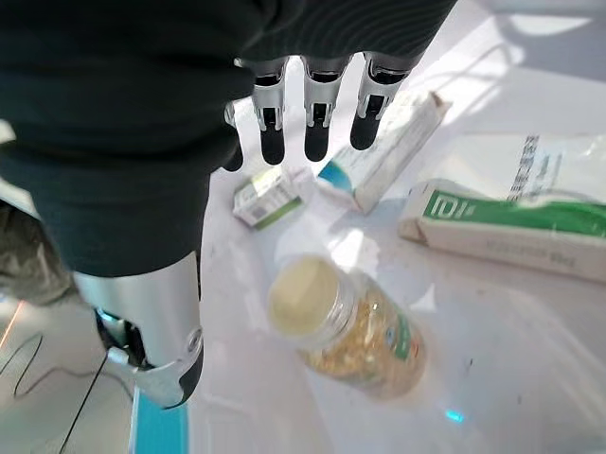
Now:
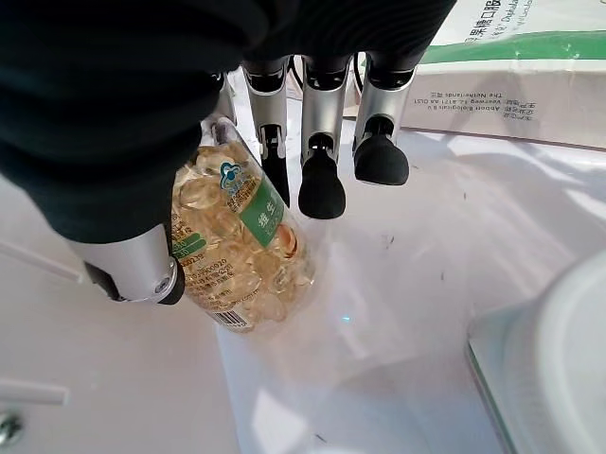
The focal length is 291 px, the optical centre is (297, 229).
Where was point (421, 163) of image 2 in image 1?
[483, 289]
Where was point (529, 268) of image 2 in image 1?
[589, 395]
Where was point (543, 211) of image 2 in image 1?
[595, 345]
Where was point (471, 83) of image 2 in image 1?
[519, 240]
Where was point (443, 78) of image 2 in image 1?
[496, 234]
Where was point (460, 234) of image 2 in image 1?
[529, 361]
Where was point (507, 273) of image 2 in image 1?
[573, 399]
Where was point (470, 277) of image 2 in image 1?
[543, 401]
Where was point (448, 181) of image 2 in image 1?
[511, 310]
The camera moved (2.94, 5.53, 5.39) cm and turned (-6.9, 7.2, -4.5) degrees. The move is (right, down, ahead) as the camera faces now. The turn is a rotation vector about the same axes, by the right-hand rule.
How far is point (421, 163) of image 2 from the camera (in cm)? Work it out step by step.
Same point in image 1: (483, 289)
Lens distortion: small
Without the rotation = (483, 289) rotated by (6.9, -7.2, 4.5) degrees = (429, 262)
Disparity in y = 262 - 163 = 99 px
Pixels from centre = 262 - 229 = 33 px
Depth = (focal length · move down - pixels from centre · move ahead) / disparity = (291 · 5.53 - 33 · 5.39) / 99 = (1609.23 - 177.87) / 99 = 1431.36 / 99 = 14.5 cm
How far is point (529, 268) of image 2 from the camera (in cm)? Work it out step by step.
Same point in image 1: (589, 395)
Lens distortion: small
Without the rotation = (589, 395) rotated by (6.9, -7.2, 4.5) degrees = (500, 355)
Disparity in y = 355 - 268 = 87 px
Pixels from centre = 355 - 229 = 126 px
Depth = (focal length · move down - pixels from centre · move ahead) / disparity = (291 · 5.53 - 126 · 5.39) / 87 = (1609.23 - 679.14) / 87 = 930.09 / 87 = 10.7 cm
